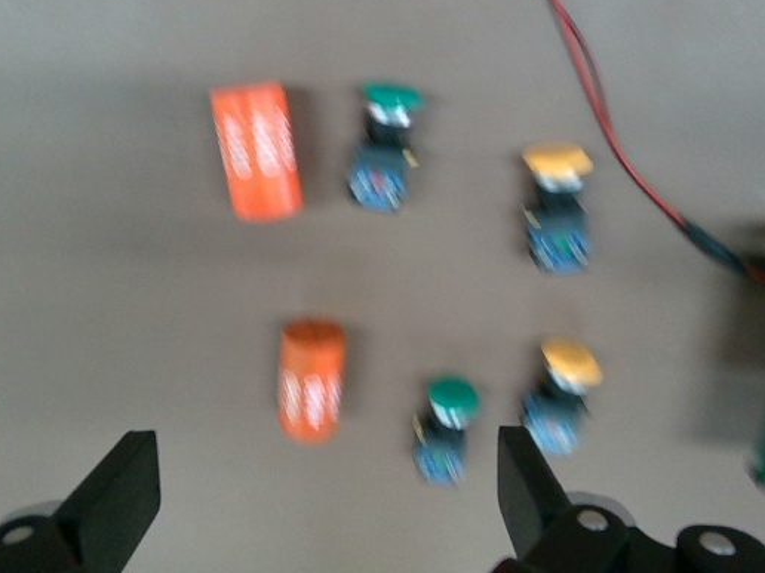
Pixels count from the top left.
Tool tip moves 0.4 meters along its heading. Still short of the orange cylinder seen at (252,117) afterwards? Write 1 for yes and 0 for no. 0
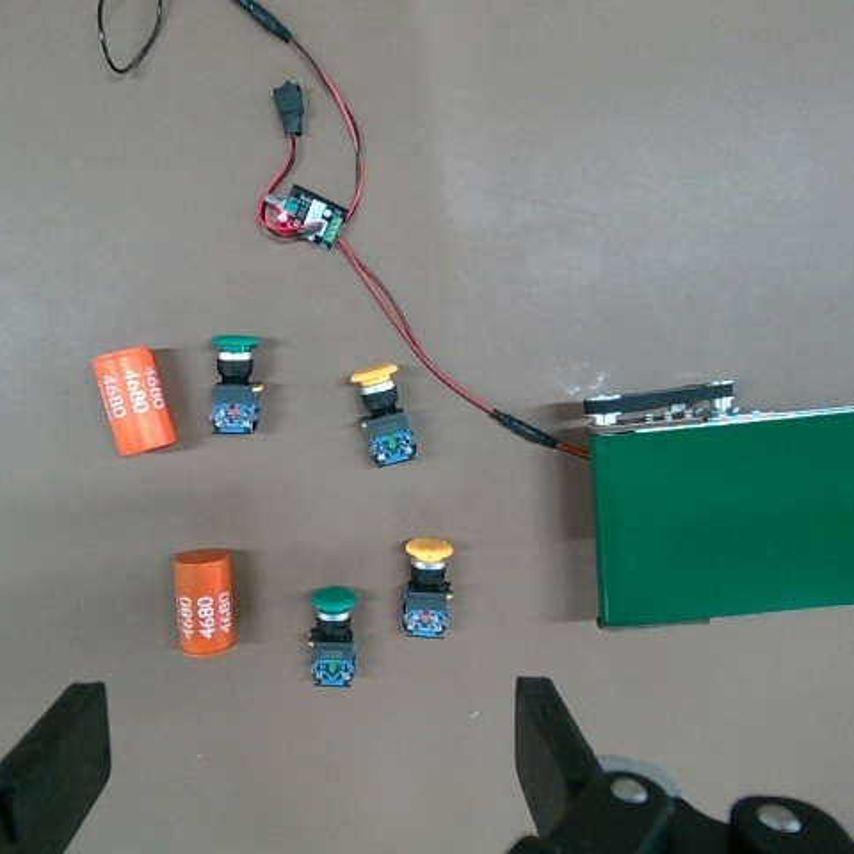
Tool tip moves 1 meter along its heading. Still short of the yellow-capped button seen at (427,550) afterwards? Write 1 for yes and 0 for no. 0
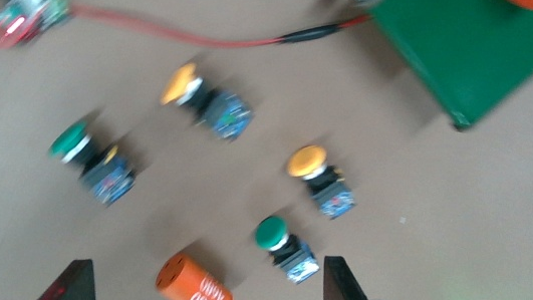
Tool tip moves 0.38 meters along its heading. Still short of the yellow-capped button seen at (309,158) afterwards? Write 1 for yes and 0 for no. 0
